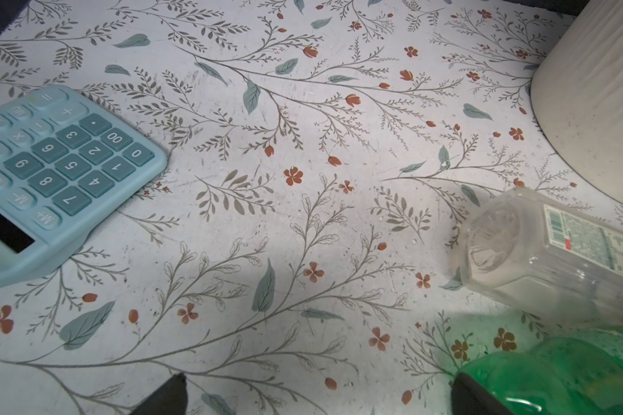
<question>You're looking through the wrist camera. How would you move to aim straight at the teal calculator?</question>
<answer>182 mm to the left; 48 mm up</answer>
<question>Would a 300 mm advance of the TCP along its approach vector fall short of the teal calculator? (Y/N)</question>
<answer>N</answer>
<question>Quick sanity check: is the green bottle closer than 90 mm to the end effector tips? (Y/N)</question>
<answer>N</answer>
